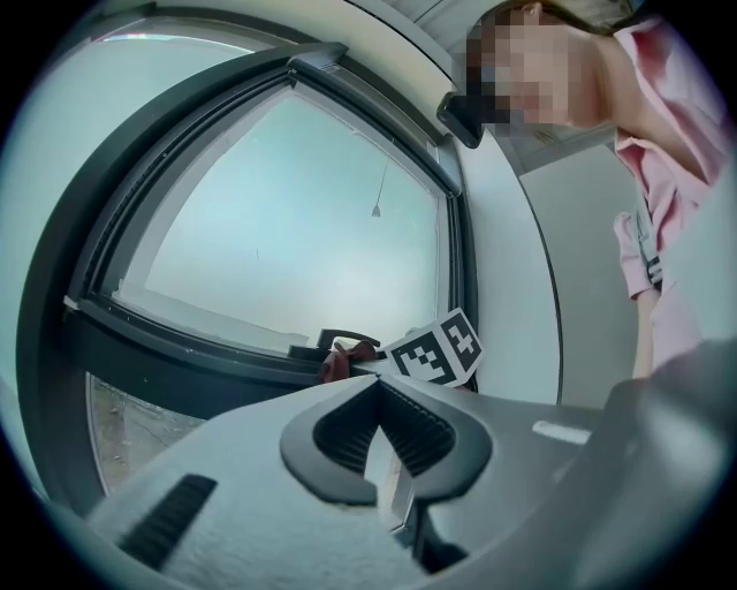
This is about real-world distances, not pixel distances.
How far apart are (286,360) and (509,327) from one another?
23.38 inches

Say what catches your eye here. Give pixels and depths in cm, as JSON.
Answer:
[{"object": "cloth", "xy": [337, 364], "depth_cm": 22.7}]

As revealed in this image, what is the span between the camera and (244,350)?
210mm

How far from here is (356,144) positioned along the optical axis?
19.29 inches

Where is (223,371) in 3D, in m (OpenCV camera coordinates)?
(-0.182, 0.098, 0.165)

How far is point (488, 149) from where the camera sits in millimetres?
663

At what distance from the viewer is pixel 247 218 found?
0.909 ft

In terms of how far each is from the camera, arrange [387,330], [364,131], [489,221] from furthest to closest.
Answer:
[489,221]
[364,131]
[387,330]

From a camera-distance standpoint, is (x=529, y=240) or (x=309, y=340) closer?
(x=309, y=340)

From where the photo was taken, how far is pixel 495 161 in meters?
0.620

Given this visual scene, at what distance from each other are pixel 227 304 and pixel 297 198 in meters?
0.262

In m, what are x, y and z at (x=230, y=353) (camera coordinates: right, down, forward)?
(-0.188, 0.082, 0.188)

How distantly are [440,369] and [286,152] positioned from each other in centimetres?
53.4

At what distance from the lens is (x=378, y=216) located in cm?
38.0

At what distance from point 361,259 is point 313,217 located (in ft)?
0.487

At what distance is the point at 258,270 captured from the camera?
0.921 feet

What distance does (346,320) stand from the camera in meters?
0.371

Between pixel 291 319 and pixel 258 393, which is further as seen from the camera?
pixel 291 319
